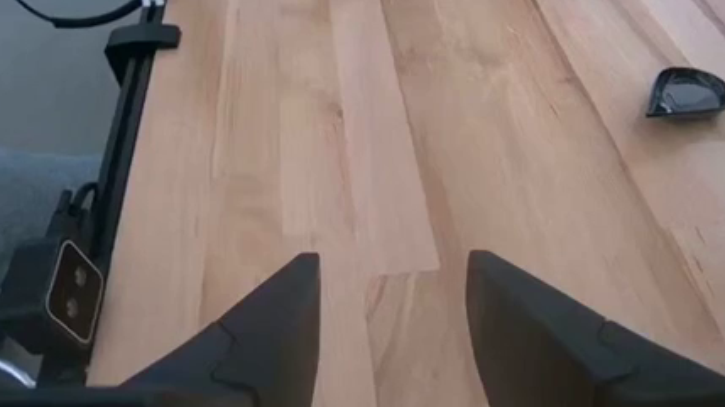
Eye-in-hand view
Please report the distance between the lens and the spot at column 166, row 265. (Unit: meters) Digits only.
0.321
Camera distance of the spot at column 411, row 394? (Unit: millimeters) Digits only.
275
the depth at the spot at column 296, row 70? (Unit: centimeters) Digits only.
42.8
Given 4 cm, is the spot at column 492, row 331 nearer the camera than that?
No.
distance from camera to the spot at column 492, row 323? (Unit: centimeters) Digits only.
9.3
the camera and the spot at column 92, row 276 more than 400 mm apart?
No.
